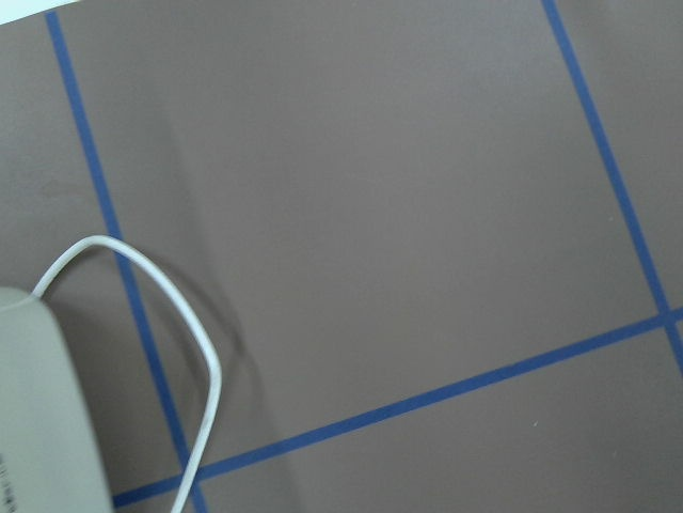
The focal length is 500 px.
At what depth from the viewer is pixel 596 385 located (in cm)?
39.6

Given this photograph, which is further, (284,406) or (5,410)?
(284,406)

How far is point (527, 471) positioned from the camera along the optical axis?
0.391 meters

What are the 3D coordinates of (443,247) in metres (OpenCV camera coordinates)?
(0.083, -0.009, 0.403)

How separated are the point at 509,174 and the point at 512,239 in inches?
2.12

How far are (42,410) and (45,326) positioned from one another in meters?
0.066

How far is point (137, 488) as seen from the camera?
38.8 centimetres

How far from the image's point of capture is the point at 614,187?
40.7 cm

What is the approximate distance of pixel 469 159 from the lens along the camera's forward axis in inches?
16.05

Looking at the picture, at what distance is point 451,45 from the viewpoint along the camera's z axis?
413 millimetres

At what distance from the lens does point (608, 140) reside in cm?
40.9

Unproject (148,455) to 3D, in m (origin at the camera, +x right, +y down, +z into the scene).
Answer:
(-0.152, 0.155, 0.390)

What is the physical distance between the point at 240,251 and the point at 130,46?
195mm

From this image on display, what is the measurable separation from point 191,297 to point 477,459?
26.1 cm

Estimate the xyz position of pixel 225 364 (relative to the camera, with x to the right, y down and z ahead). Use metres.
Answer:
(-0.092, 0.085, 0.395)

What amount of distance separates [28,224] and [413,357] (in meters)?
0.329

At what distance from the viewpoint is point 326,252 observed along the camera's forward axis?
1.319 feet

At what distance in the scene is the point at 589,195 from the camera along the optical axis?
0.406 meters

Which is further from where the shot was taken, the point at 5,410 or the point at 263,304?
the point at 263,304

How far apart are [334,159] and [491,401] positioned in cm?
23.2

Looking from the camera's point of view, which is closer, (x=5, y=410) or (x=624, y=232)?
(x=5, y=410)
